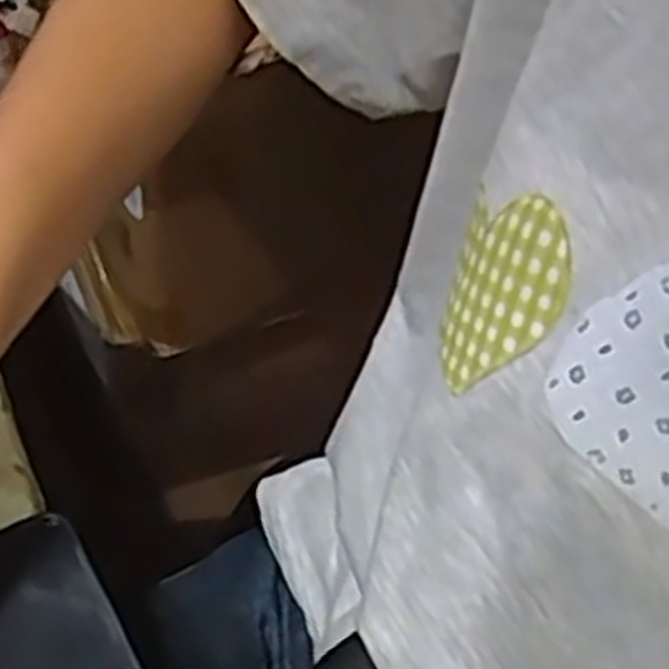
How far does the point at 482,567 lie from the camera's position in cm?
32.6

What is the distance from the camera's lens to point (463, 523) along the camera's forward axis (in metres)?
0.328

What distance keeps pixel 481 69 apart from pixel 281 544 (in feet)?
0.811

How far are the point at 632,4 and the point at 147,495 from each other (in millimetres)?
755

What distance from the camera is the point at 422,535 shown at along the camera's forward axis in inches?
13.41

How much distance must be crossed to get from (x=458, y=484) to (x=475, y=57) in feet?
0.402

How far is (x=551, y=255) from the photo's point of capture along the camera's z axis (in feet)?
0.940

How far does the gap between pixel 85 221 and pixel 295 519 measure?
7.53 inches

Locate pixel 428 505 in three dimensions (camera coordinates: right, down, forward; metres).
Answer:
(0.027, 0.052, 0.338)

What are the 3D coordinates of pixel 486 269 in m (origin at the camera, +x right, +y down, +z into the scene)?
(0.038, -0.016, 0.308)

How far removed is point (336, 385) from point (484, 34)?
0.595 meters

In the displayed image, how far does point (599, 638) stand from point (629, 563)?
27 millimetres

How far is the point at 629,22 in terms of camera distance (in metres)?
0.274

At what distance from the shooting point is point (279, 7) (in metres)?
0.415

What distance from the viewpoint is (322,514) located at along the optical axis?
50.2cm

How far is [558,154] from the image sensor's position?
292 mm

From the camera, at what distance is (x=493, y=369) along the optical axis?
30.3cm

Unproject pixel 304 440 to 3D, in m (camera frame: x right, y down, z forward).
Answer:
(-0.027, 0.094, 0.991)
